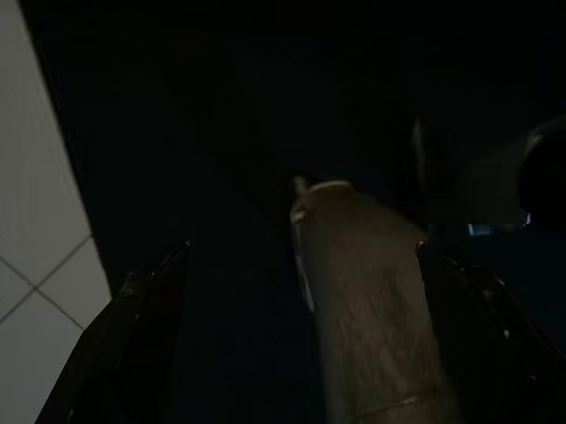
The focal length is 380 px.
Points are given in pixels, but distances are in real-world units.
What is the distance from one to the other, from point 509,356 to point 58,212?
611 millimetres

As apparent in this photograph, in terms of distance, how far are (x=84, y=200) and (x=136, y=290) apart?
54.1cm

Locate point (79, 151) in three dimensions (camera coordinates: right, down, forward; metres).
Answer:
(-0.295, -0.087, 0.545)

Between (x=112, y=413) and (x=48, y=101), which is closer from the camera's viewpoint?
(x=112, y=413)

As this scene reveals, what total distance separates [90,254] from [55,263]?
0.177ft

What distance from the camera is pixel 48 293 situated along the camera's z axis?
1.848ft

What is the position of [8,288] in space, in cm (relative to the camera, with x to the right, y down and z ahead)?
(-41.2, 11.5, 56.2)

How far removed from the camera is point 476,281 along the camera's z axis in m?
0.081

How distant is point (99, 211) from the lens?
1.828ft

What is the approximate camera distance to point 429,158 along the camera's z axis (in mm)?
597

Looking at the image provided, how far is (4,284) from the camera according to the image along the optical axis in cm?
56.1

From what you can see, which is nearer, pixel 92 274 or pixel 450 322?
pixel 450 322

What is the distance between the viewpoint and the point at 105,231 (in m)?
0.561

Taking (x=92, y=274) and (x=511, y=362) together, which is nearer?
(x=511, y=362)

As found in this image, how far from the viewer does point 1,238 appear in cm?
55.1

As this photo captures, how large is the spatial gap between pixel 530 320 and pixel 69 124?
60.4 cm

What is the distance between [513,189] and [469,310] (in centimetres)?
29.0

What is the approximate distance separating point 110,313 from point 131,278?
10 mm

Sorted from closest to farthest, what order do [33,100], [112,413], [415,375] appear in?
[112,413] → [415,375] → [33,100]

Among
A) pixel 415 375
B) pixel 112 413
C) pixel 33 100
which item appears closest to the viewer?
pixel 112 413

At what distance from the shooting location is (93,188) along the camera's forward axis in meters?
0.553

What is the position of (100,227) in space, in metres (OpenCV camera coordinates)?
(-0.270, 0.023, 0.559)

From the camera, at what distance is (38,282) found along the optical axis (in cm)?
56.3
